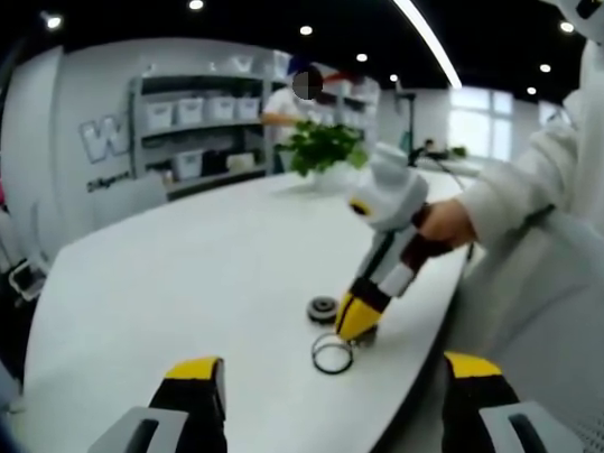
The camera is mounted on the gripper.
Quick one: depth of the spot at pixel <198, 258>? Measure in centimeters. Roughly 48.3 centimetres
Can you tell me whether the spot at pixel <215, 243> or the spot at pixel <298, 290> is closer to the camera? The spot at pixel <298, 290>
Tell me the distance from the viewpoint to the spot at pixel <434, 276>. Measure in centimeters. Roughly 36.2 centimetres
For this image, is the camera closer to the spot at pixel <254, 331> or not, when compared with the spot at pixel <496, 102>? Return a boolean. True
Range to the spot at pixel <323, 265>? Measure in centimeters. Roughly 42.7 centimetres
